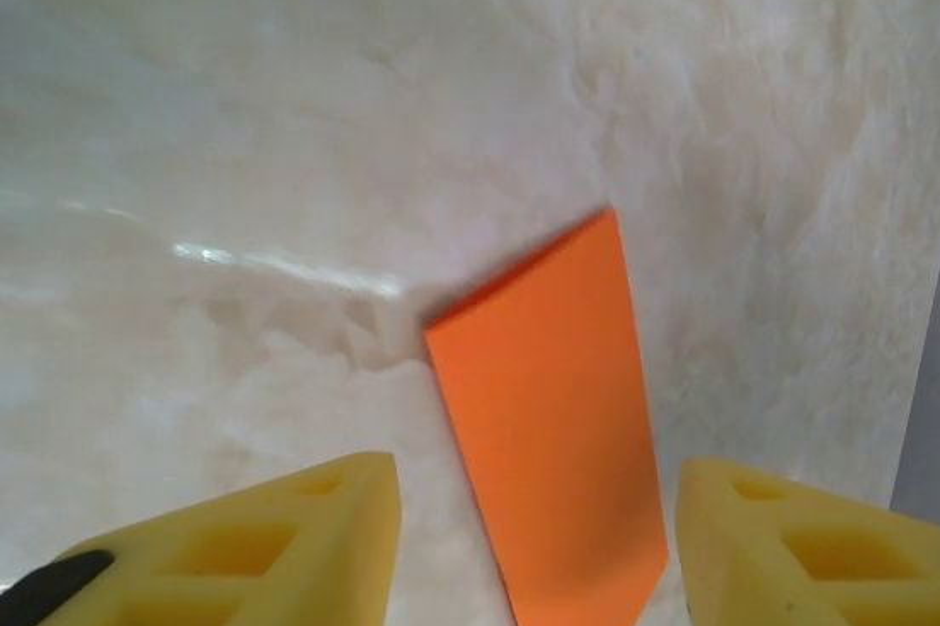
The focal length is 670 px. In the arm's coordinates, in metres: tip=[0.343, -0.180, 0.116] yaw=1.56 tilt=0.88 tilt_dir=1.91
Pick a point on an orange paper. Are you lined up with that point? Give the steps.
Orange paper: pixel (535, 356)
Going straight down, the gripper lands at: (225, 331)
Error right in the image ≈ 0.104 m
Error up in the image ≈ -0.034 m
Image right, in the arm's axes = (cos(yaw), sin(yaw)) = (cos(1.56), sin(1.56)) = (0.011, 1.000)
Image up, in the arm's axes = (-sin(yaw), cos(yaw)) = (-1.000, 0.011)
Move = error right · image right + error up · image up = 0.104 · (0.011, 1.000) + (-0.034) · (-1.000, 0.011) = (0.035, 0.104) m
Target = tip + move = (0.343, -0.180) + (0.035, 0.104) = (0.378, -0.076) m
Distance to move = √(0.035² + 0.104²) = 0.110 m
Lined up (within 0.02 m)? 0.110 ≥ 0.02, so no
